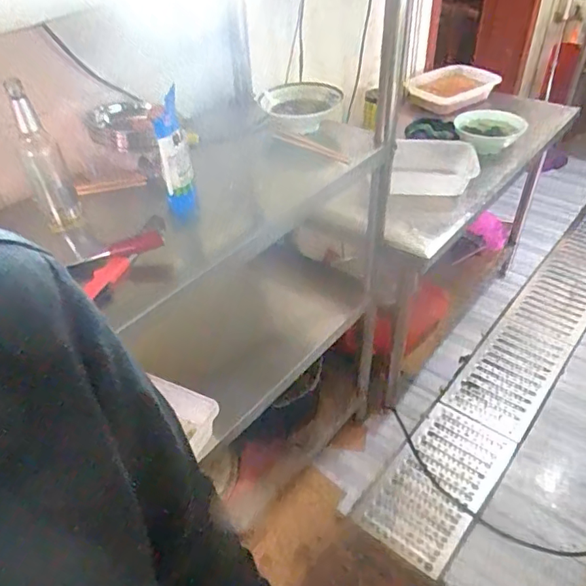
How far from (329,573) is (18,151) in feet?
4.49

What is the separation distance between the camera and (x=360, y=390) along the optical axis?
1.73 m

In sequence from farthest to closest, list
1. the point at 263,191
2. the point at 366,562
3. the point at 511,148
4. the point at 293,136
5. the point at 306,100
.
1. the point at 511,148
2. the point at 366,562
3. the point at 263,191
4. the point at 293,136
5. the point at 306,100

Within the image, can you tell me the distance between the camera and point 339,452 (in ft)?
5.76

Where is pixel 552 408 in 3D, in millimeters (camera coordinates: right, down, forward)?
(930, 413, 1903)

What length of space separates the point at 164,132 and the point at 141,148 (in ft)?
0.54

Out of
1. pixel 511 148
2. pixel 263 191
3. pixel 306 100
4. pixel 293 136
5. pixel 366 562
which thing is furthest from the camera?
pixel 511 148

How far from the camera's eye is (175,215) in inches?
40.58

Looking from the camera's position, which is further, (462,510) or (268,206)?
(462,510)

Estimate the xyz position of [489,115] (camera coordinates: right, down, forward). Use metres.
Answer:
(0.630, -0.569, 1.720)

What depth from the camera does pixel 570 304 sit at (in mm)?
2436

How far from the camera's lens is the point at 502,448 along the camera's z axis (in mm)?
1792

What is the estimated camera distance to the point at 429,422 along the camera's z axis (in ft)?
6.14

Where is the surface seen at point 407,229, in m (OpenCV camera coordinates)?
(0.304, -0.169, 1.412)

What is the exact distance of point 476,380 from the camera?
6.518 ft

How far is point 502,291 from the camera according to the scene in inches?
97.70

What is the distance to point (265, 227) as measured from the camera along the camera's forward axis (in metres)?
1.45

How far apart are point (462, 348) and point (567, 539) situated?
73.5 centimetres

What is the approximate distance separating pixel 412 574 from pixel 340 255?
947 mm

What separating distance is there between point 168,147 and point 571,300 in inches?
85.93

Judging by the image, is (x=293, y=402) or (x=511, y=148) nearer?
(x=293, y=402)

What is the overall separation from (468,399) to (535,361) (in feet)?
1.19

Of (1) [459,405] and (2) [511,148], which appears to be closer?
(2) [511,148]
